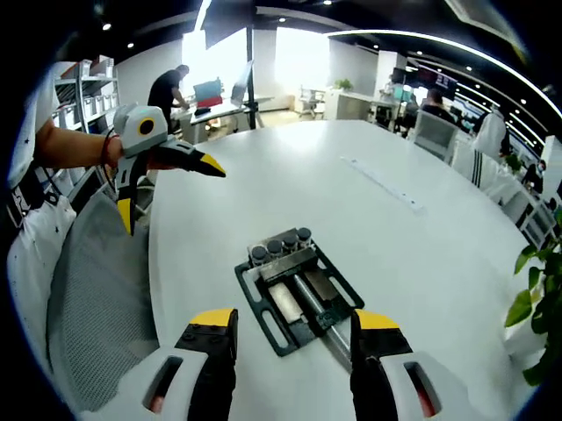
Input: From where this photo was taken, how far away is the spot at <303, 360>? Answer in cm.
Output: Around 18.4 centimeters
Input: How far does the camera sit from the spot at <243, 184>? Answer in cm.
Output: Around 44.7 centimeters
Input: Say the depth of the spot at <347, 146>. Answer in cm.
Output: Around 65.3 centimeters
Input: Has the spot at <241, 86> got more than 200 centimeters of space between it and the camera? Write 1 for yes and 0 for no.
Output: 0
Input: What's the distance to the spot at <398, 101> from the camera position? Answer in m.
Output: Around 2.606 meters
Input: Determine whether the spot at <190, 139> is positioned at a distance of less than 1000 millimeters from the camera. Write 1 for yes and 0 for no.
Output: 0
